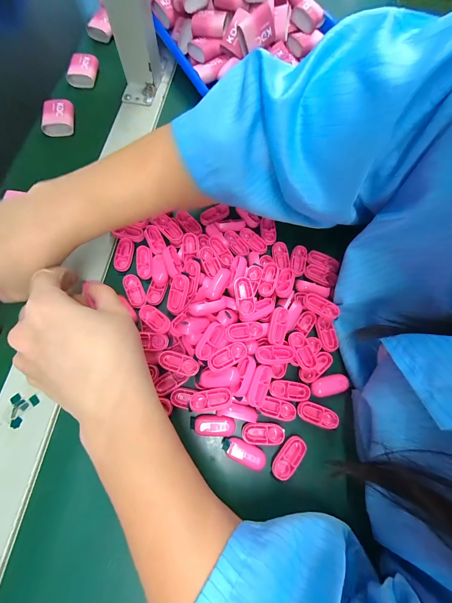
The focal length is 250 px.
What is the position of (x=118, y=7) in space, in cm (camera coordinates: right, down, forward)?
(-11.4, -31.0, 26.7)

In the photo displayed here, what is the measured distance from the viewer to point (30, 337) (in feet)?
0.499

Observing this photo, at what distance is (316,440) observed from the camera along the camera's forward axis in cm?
21.3

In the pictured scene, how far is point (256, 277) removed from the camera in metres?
0.236

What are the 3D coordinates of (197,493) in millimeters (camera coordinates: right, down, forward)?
(-16, 108, 142)

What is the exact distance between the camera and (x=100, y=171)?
0.639ft

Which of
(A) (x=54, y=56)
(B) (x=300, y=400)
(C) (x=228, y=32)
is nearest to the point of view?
(B) (x=300, y=400)

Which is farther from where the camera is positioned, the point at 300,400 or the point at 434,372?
the point at 300,400

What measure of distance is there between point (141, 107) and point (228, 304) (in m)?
0.295

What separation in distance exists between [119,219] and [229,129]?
0.107 meters

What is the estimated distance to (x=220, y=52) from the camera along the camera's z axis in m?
0.327

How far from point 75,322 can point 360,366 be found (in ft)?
0.728

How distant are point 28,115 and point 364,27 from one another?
1398 mm

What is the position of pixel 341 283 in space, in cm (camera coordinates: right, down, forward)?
(10.7, -1.7, 23.3)

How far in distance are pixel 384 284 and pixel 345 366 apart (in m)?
0.080

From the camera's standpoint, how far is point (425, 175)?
15.8cm

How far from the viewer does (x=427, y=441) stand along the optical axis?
0.154 metres

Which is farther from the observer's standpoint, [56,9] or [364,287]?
[56,9]

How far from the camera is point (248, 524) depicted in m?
0.154

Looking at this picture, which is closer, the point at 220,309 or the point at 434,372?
the point at 434,372

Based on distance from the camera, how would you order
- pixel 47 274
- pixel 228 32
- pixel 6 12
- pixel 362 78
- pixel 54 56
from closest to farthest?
pixel 362 78
pixel 47 274
pixel 228 32
pixel 6 12
pixel 54 56

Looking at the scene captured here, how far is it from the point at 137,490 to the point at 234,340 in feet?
0.378

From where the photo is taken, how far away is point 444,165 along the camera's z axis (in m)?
0.146
